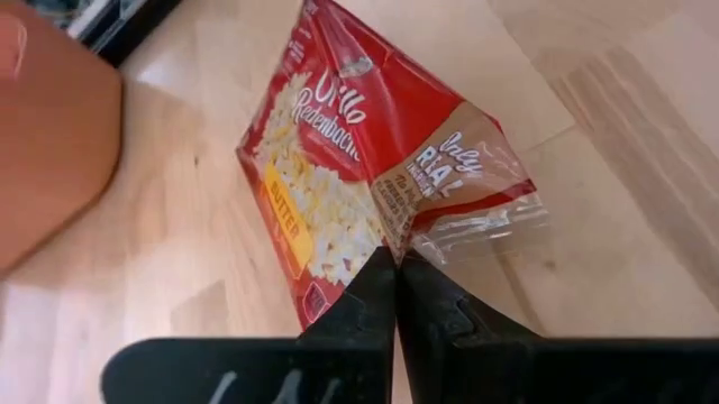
The surface at [488, 216] or the surface at [162, 180], farther from camera? The surface at [162, 180]
The surface at [439, 306] or the surface at [638, 84], farther from camera? The surface at [638, 84]
The surface at [70, 366] or the surface at [291, 121], farther from camera? The surface at [70, 366]
